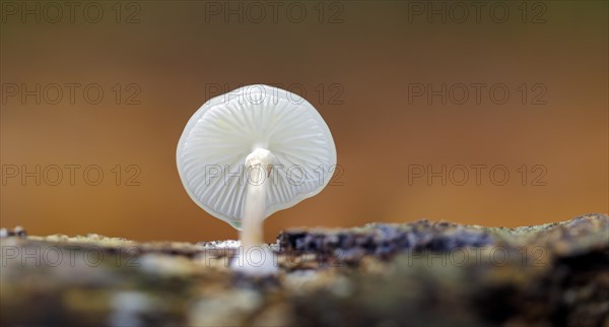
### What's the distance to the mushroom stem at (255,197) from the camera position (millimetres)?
132 mm.

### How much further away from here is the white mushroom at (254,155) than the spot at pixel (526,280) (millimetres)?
50 mm.

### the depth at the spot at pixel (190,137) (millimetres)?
140 mm.

